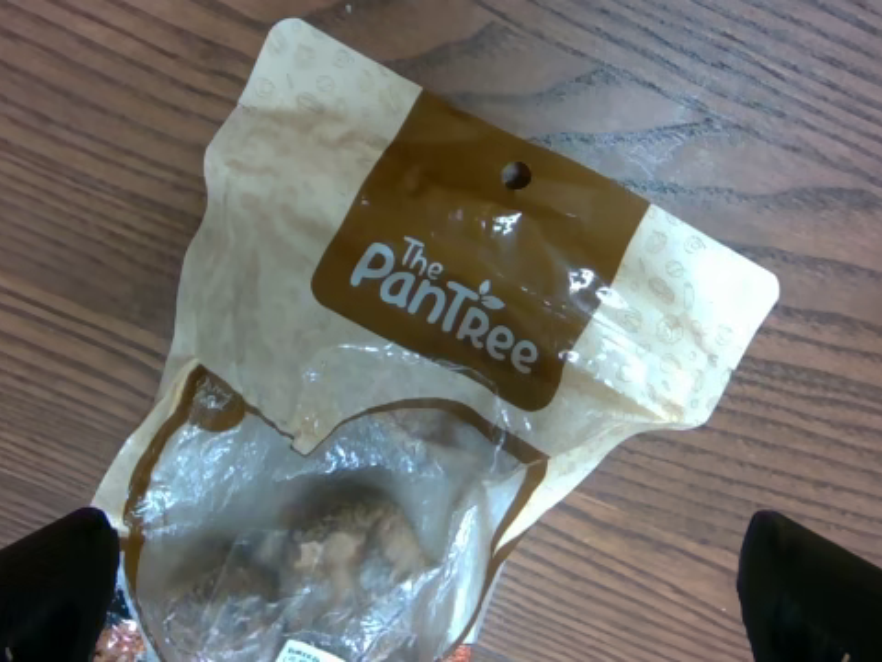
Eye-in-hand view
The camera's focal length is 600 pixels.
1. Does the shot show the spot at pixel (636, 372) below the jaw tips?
no
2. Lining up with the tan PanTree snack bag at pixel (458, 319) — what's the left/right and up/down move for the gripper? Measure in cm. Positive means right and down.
[+1.1, -0.8]
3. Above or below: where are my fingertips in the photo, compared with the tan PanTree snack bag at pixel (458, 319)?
below
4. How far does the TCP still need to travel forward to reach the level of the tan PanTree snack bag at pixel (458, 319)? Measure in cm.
6.9
